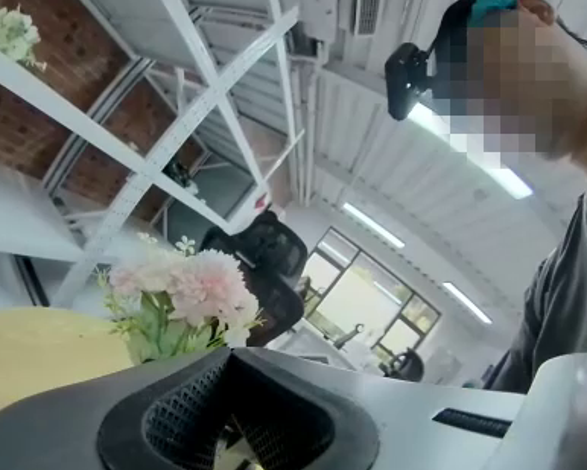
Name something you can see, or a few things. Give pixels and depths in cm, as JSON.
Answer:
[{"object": "flowers", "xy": [181, 288], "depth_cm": 16.8}]

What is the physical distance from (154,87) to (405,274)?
220.63 inches

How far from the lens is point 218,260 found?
188mm

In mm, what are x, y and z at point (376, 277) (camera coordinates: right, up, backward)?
(1915, -957, -5370)

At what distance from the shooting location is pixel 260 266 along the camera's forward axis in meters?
0.775

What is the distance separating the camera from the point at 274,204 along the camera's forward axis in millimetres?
4742

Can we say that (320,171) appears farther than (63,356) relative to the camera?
Yes

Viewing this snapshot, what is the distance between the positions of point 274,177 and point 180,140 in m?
3.194

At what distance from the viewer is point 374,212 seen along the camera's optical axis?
4.221 meters

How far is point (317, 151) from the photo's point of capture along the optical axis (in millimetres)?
3763

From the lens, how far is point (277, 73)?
1092mm

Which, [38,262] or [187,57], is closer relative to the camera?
[187,57]

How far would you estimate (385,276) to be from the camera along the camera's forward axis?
5.367m

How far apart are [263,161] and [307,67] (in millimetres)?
966

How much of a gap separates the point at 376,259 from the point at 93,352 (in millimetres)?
5546

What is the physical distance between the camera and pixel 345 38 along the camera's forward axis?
5.431 ft

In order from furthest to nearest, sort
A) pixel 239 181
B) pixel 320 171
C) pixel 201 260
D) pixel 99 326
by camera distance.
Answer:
1. pixel 320 171
2. pixel 239 181
3. pixel 99 326
4. pixel 201 260

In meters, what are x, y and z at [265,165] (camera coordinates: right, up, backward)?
(-0.202, 0.541, -1.734)
